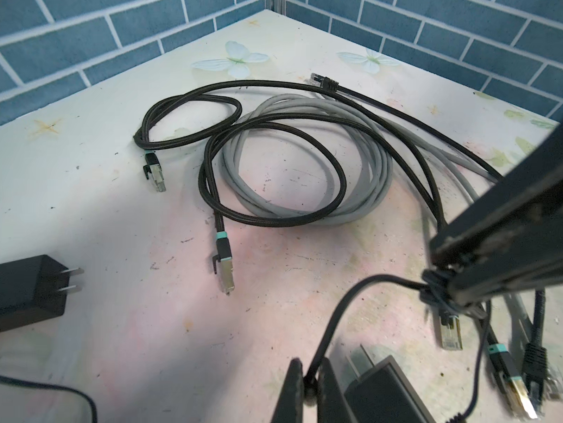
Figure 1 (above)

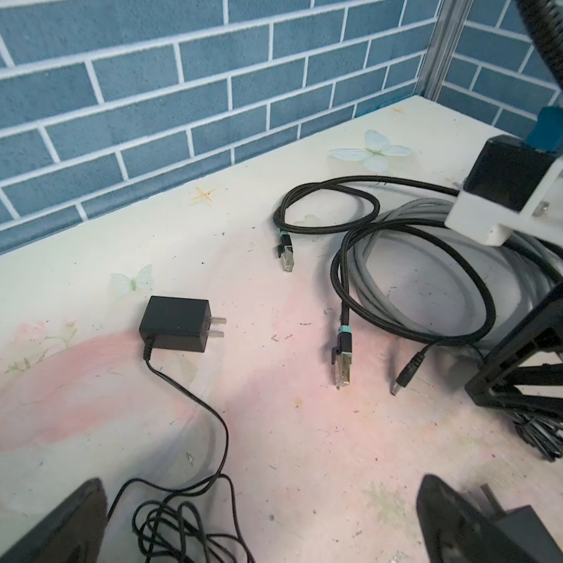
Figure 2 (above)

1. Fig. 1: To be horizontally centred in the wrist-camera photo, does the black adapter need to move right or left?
Right
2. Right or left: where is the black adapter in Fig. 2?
Left
